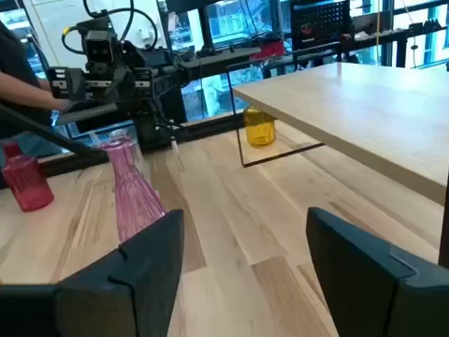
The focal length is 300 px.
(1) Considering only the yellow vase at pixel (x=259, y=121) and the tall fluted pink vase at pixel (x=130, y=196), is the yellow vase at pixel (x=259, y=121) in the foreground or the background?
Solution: the background
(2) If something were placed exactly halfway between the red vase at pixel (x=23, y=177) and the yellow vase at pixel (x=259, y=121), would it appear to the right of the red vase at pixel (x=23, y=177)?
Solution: yes
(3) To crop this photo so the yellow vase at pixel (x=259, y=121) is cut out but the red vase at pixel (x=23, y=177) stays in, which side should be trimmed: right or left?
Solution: right
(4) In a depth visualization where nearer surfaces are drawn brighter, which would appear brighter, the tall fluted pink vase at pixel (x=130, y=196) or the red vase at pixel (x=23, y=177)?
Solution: the tall fluted pink vase
